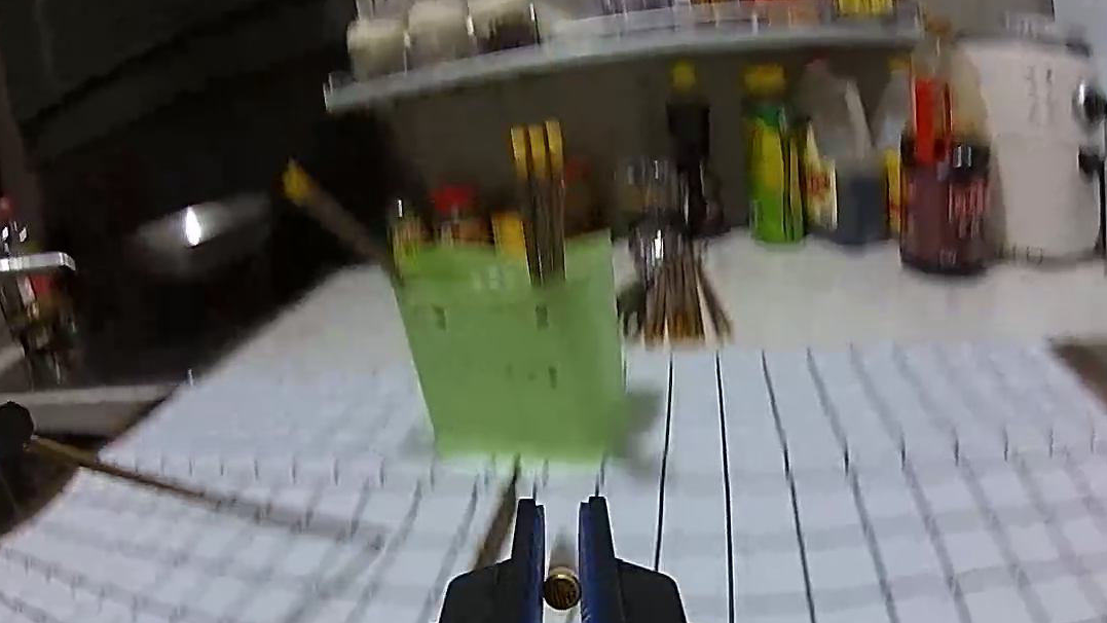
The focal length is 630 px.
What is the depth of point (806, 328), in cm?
56.6
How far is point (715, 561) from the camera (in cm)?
31.7
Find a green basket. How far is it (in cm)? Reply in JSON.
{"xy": [518, 364], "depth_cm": 40.3}
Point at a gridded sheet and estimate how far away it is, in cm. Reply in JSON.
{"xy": [947, 522], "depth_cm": 30.0}
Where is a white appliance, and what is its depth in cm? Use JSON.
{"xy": [1026, 81], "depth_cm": 53.3}
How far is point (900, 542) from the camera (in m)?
0.296
